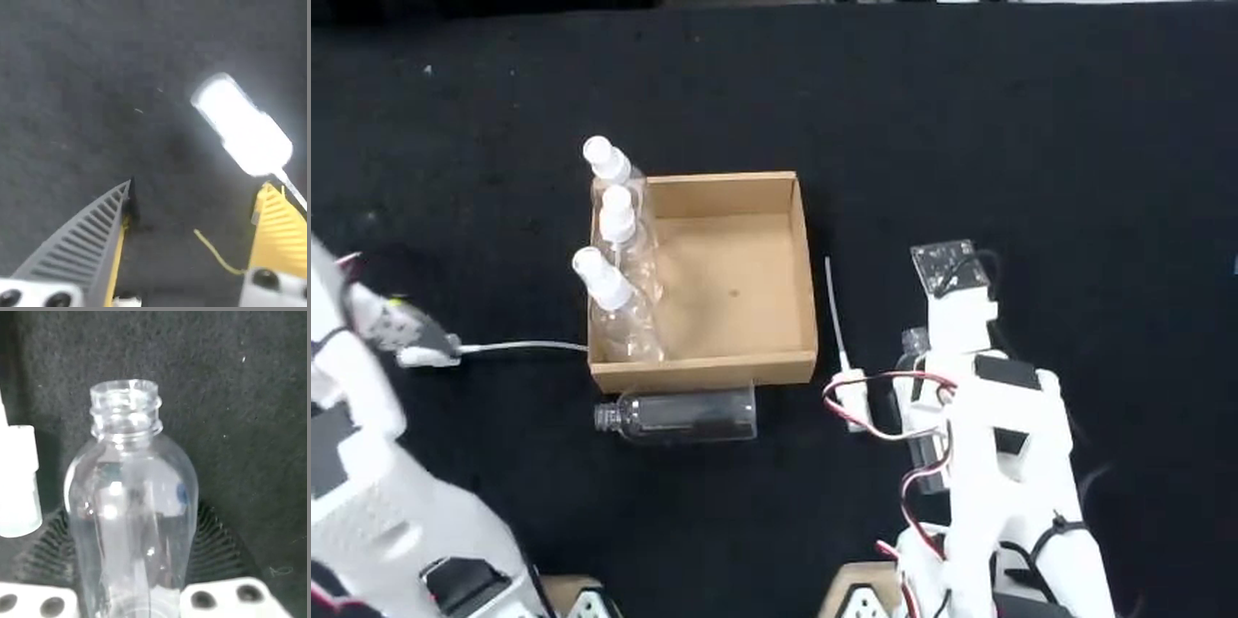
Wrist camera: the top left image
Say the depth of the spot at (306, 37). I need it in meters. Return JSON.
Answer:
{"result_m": 0.100}
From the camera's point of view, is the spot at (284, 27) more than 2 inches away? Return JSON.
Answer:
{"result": true}
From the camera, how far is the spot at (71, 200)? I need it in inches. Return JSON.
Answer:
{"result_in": 6.6}
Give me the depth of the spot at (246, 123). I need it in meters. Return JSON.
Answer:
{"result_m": 0.125}
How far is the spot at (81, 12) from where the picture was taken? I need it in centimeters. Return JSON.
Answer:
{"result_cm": 10.2}
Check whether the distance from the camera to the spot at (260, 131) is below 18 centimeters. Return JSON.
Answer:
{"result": true}
